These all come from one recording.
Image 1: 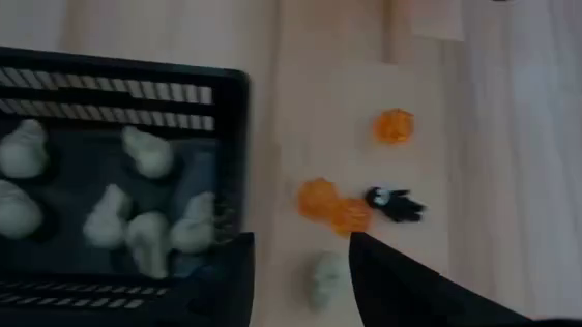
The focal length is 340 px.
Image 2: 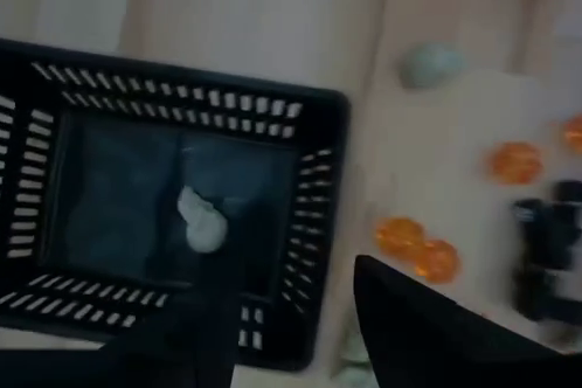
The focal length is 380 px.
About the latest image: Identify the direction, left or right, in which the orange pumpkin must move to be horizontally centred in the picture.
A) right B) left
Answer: B
